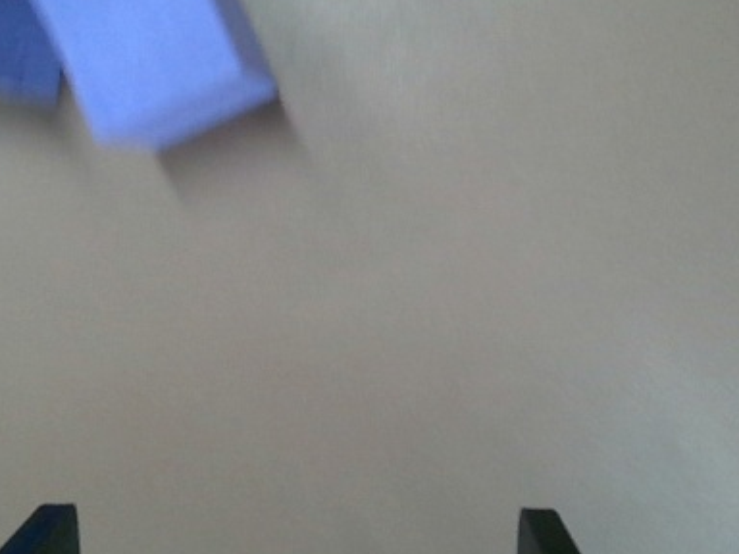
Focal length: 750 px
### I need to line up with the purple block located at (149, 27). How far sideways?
5.8 centimeters to the left

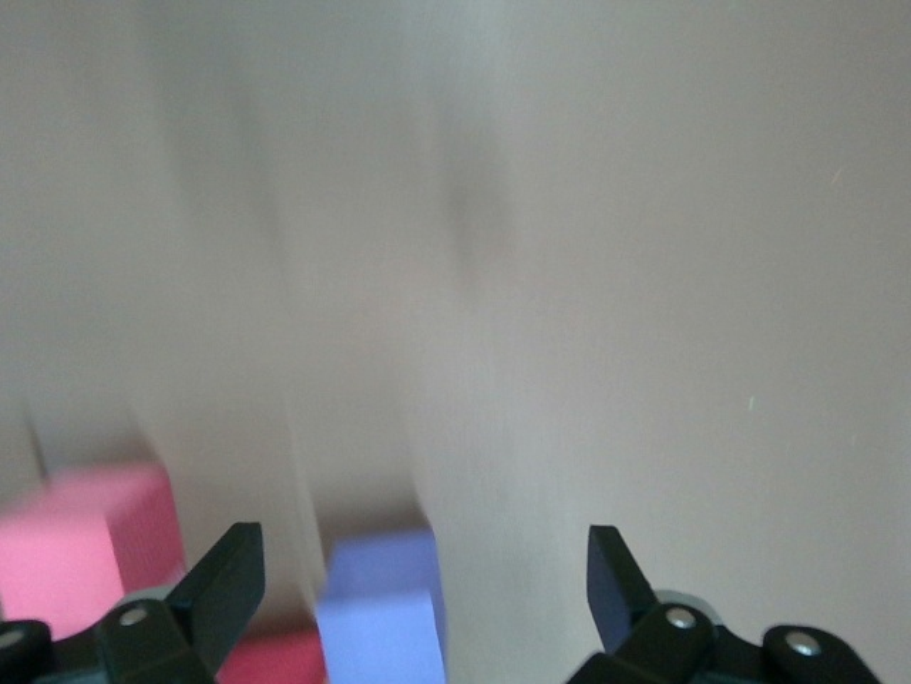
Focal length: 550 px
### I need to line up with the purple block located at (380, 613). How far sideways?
2.7 centimeters to the left

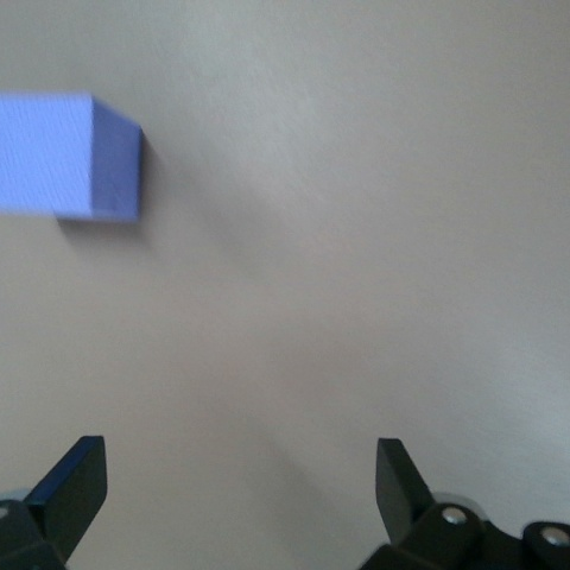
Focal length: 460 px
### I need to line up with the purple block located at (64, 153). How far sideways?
9.8 centimeters to the left

